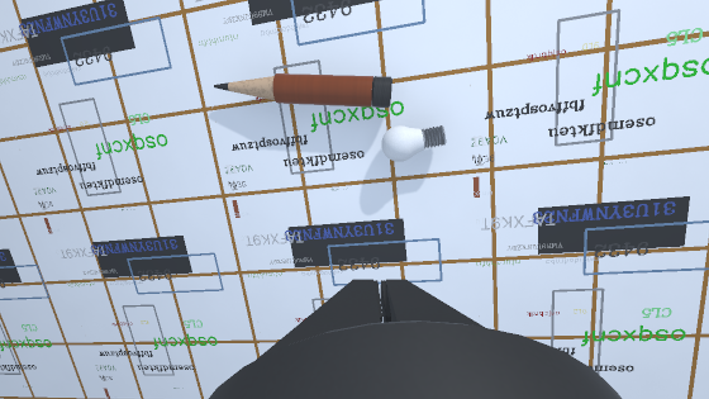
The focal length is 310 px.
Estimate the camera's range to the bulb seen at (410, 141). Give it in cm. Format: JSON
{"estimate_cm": 17.0}
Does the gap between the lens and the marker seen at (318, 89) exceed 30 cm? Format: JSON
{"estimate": false}
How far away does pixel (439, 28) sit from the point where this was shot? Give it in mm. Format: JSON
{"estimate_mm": 171}
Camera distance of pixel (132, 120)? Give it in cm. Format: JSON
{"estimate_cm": 20.3}
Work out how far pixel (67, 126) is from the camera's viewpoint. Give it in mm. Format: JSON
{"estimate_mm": 209}
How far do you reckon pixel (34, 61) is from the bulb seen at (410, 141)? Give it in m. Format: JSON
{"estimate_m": 0.260}
